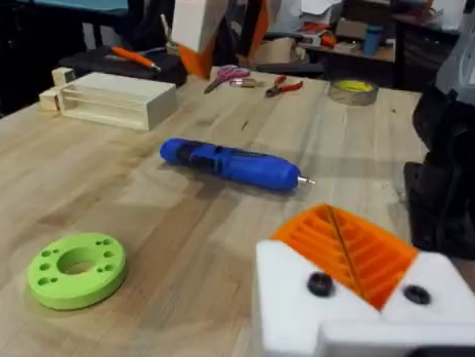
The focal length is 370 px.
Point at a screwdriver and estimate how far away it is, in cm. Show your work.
Pixel: (254, 168)
Endpoints: (163, 145), (313, 183)
Span in the image = sqrt((313 - 163)**2 + (183 - 145)**2) = 155 px
Physical span ~ 22.2 cm
Depth = focal length * physical span / span in the image = 370 * 22.2 / 155 = 53.0 cm
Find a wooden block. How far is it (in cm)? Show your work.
Pixel: (124, 102)
Endpoints: (60, 92), (175, 109)
Span in the image = sqrt((175 - 60)**2 + (109 - 92)**2) = 116 px
Physical span ~ 21.0 cm
Depth = focal length * physical span / span in the image = 370 * 21.0 / 116 = 67.0 cm
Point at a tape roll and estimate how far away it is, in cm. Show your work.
Pixel: (354, 92)
Endpoints: (329, 89), (377, 95)
Span in the image = sqrt((377 - 329)**2 + (95 - 89)**2) = 48 px
Physical span ~ 10.4 cm
Depth = focal length * physical span / span in the image = 370 * 10.4 / 48 = 80.2 cm
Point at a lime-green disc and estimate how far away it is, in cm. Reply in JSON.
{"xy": [76, 270], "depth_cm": 37.1}
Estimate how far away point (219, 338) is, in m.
0.318
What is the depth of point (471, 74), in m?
0.371
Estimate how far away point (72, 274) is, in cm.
36.7
